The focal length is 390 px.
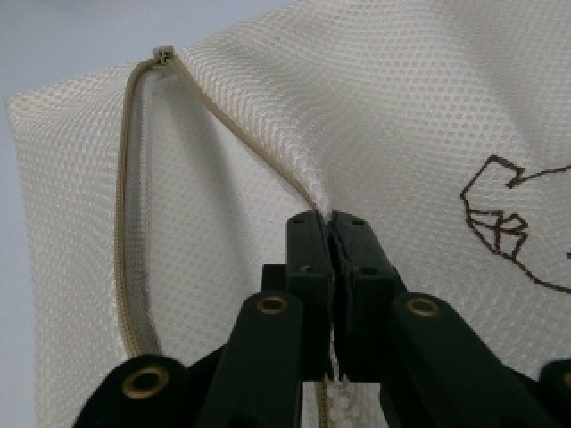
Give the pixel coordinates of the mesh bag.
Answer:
(443, 107)

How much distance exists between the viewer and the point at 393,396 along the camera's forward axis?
0.224ft

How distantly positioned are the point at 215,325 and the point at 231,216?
0.047 meters

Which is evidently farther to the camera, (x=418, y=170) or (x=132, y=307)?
(x=418, y=170)

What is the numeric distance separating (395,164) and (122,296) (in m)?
0.129

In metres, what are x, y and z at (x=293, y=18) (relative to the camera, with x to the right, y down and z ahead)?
(0.004, -0.104, 0.205)

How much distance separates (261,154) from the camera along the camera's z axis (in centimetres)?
16.5

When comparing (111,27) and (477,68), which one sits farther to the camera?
(111,27)

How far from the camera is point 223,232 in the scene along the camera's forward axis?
16.8 cm

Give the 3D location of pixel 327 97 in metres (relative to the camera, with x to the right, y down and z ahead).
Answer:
(0.020, -0.056, 0.187)

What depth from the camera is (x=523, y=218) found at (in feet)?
0.540

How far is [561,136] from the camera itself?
0.181 metres

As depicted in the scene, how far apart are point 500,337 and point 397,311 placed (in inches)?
3.36

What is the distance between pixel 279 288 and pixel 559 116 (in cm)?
17.7

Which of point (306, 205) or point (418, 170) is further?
point (418, 170)

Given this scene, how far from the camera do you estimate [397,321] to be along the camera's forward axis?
0.067 m

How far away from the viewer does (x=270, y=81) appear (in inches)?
6.94

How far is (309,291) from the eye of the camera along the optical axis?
3.05 inches
